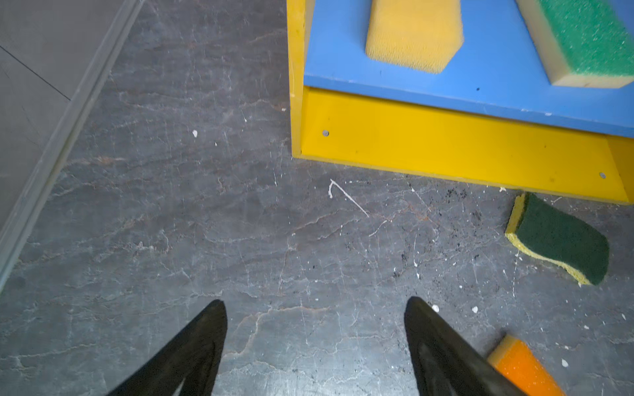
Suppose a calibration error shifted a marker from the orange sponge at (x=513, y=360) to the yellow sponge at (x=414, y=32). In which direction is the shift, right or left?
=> left
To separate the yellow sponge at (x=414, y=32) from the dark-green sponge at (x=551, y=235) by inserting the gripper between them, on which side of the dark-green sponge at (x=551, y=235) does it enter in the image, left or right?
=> left
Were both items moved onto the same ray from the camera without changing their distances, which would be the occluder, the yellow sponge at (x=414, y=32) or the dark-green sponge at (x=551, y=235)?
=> the yellow sponge
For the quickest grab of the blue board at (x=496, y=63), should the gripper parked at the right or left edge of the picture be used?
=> right
